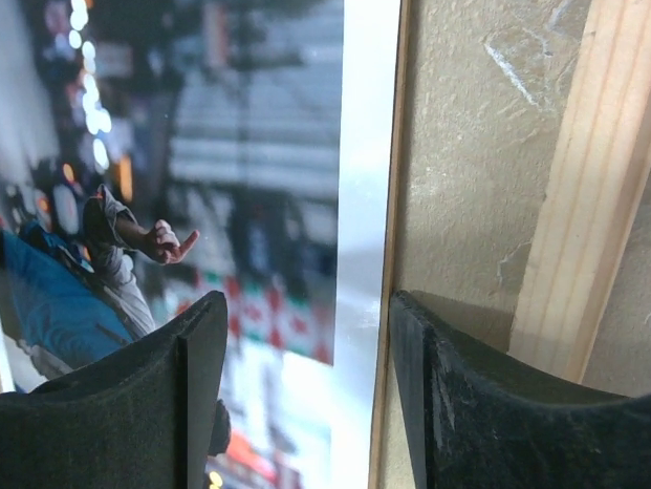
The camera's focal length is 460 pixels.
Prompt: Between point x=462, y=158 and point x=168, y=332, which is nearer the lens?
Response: Point x=168, y=332.

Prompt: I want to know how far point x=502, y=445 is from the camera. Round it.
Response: About 6 cm.

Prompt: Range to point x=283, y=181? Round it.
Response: About 16 cm.

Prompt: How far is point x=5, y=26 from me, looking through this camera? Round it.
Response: About 22 cm.

